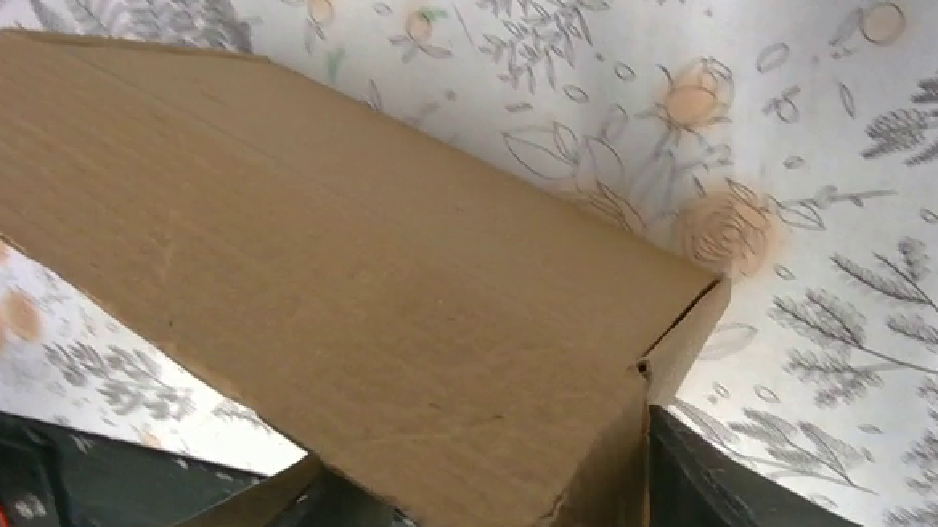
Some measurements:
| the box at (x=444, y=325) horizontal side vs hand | Left. |
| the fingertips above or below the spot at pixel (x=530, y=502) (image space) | Above. |
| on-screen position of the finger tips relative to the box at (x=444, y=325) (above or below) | Below. |
